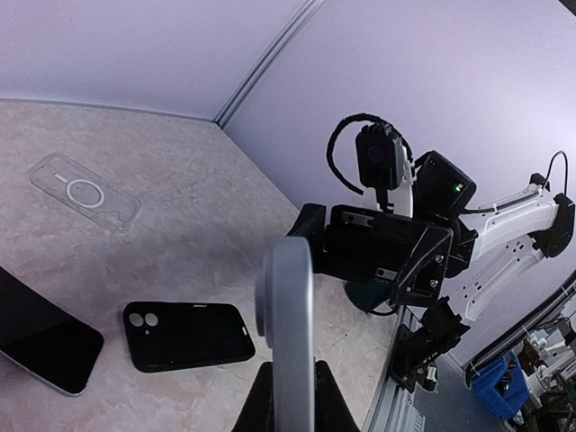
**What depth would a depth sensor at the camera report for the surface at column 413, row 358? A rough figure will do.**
22 in

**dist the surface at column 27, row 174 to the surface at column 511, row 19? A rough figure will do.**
40 in

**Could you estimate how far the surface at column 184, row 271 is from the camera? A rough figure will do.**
15 in

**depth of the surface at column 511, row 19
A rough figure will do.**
22 in

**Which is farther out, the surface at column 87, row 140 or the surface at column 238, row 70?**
The surface at column 238, row 70

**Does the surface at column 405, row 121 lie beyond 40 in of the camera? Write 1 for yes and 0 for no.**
0

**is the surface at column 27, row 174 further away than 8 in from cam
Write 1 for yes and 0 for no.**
1

